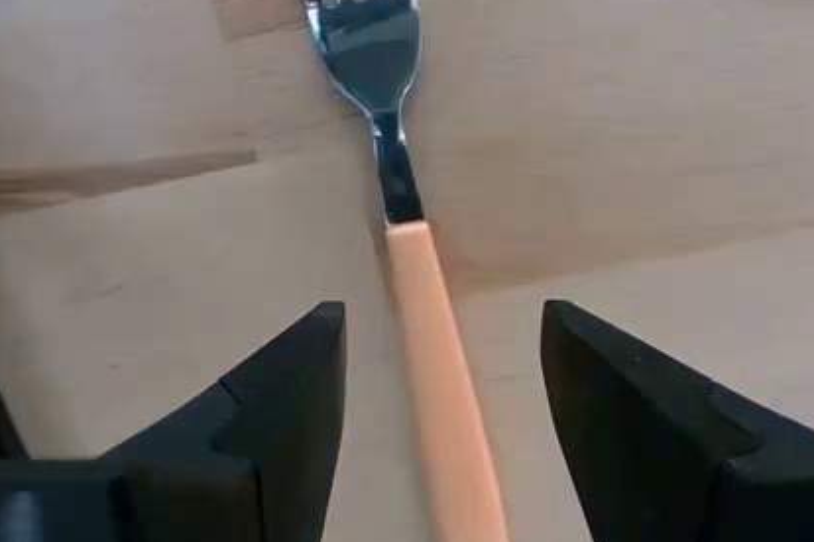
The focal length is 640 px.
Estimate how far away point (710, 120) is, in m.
0.153
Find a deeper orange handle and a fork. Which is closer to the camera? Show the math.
Deeper orange handle: pixel (465, 501), depth: about 18.3 cm
Fork: pixel (364, 26), depth: about 14.4 cm
Depths: 14.4 < 18.3
Closer to the camera: fork
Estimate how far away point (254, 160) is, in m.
0.155
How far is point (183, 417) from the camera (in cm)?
6.6
